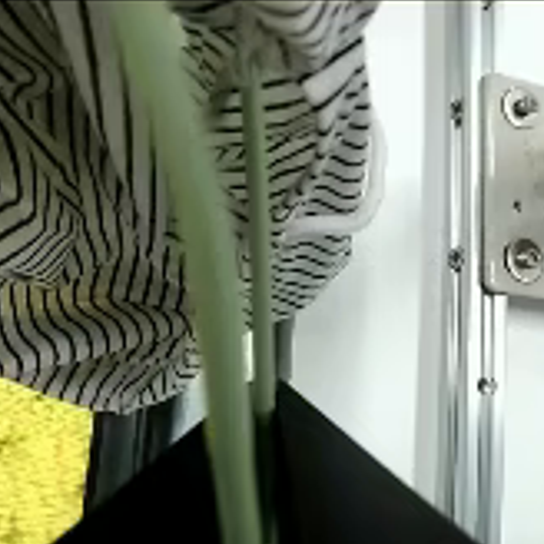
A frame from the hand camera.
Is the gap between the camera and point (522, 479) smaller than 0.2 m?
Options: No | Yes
No
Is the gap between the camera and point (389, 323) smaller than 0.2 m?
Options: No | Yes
No
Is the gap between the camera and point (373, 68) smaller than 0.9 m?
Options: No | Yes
Yes
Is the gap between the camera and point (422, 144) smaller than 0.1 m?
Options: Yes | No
No
